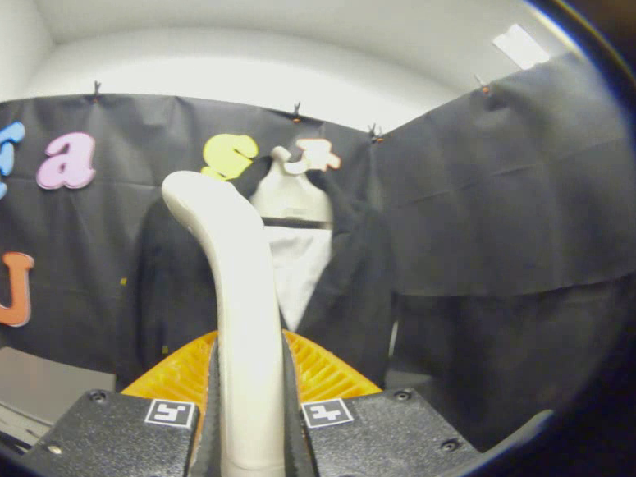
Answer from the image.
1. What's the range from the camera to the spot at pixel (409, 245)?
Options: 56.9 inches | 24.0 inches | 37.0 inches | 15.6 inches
37.0 inches
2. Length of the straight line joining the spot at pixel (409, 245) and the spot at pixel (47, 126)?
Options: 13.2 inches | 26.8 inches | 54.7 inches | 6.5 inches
54.7 inches
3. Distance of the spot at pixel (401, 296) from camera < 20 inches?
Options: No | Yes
No
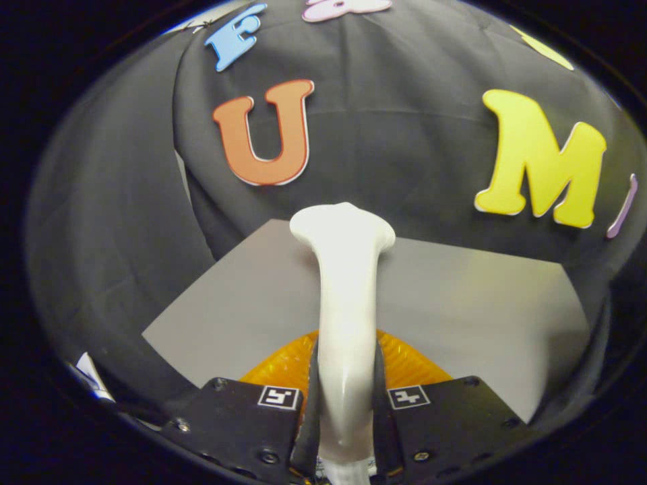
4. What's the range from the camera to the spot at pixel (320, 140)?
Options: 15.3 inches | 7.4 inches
15.3 inches
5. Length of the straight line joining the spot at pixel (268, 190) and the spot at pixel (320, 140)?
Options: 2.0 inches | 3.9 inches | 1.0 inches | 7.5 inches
7.5 inches
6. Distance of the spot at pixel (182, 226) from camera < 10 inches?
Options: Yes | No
No
